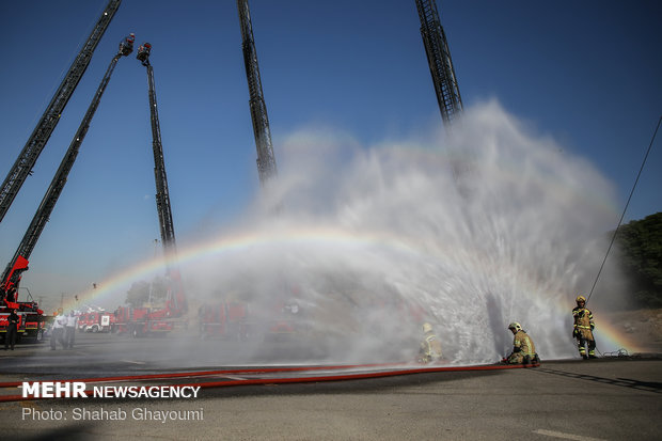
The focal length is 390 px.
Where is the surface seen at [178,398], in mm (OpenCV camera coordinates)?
(-2234, 2618, 5699)

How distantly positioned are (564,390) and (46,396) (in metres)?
8.39

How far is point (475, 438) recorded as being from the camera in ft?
13.8

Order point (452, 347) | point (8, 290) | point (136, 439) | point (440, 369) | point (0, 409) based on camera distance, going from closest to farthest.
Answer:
point (136, 439) → point (0, 409) → point (440, 369) → point (452, 347) → point (8, 290)

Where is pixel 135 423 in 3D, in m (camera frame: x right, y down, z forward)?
(-2.27, 2.35, 4.50)

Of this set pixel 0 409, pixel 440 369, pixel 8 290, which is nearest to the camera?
pixel 0 409

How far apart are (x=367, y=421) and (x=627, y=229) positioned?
1475 inches

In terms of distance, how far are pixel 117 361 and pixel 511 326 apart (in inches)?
487

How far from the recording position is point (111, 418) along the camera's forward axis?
15.4 feet

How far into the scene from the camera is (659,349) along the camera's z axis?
56.5 ft

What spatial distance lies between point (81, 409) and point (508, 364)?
9.79m

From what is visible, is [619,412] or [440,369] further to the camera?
[440,369]

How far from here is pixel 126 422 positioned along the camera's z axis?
454 centimetres

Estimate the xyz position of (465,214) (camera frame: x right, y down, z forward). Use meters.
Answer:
(5.55, -0.27, 16.06)

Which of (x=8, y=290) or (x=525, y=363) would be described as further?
(x=8, y=290)

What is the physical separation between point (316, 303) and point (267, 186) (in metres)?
11.1

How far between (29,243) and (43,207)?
9.67 ft

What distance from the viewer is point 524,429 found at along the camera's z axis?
4.52m

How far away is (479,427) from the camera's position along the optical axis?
15.1 ft

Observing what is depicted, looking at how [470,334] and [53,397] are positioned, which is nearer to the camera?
[53,397]

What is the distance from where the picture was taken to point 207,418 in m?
4.71

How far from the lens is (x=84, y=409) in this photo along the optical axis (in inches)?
198

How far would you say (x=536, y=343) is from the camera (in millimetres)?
15219
